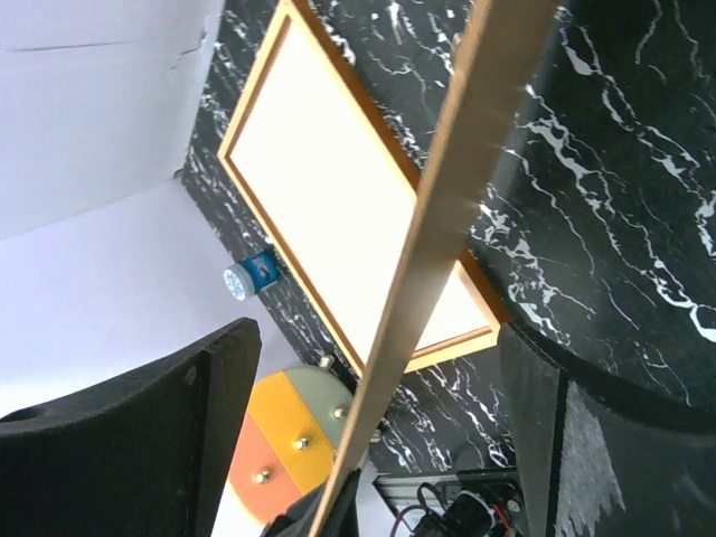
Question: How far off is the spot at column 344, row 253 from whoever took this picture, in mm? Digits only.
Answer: 685

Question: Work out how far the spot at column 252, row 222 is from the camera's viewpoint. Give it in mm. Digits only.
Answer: 854

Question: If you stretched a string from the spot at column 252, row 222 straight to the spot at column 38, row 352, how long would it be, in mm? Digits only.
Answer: 402

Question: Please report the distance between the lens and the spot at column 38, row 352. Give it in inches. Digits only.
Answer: 32.6

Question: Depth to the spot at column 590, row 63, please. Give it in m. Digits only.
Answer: 0.339

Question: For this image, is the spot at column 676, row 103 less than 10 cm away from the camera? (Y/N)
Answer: N

